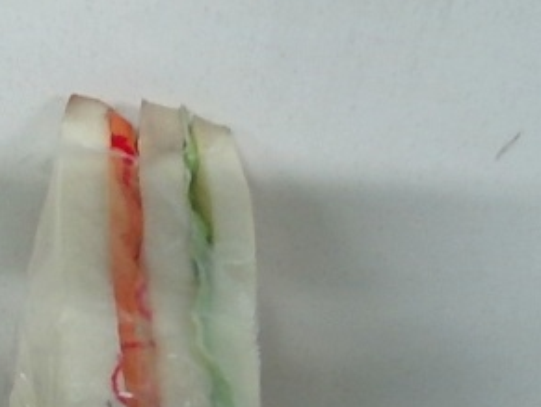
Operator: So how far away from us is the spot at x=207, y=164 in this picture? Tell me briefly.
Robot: Depth: 17.4 cm.
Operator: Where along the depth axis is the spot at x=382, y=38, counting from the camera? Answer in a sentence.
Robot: That's 21.7 cm.
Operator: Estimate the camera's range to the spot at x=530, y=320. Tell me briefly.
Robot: Roughly 24.4 cm from the viewpoint.
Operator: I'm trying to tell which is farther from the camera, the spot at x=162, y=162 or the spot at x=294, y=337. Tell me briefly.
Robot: Looks like the spot at x=294, y=337.
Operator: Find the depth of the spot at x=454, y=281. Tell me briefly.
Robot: Looks like 23.5 cm.
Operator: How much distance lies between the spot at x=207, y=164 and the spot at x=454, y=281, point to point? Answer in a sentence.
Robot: I get 10.1 cm.
